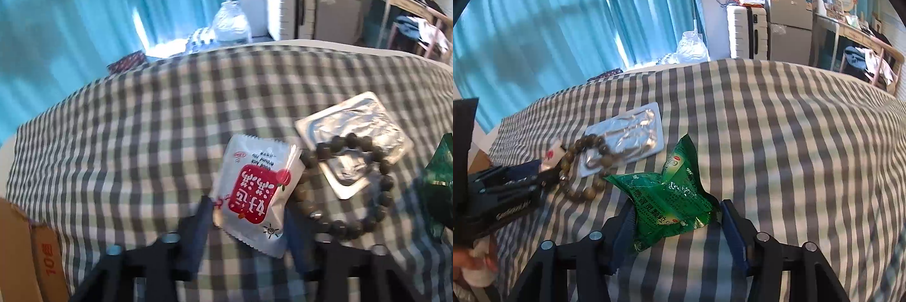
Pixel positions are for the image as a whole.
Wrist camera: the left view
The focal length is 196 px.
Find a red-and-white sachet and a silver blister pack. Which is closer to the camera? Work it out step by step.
Red-and-white sachet: at (258, 191), depth ≈ 10.8 cm
Silver blister pack: at (355, 131), depth ≈ 13.4 cm
Compare the depths: 10.8 < 13.4
Answer: red-and-white sachet
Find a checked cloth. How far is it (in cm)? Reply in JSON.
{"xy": [142, 131], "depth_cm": 14.6}
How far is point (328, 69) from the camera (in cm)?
16.4
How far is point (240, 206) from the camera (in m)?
0.111
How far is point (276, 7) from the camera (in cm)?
112.1
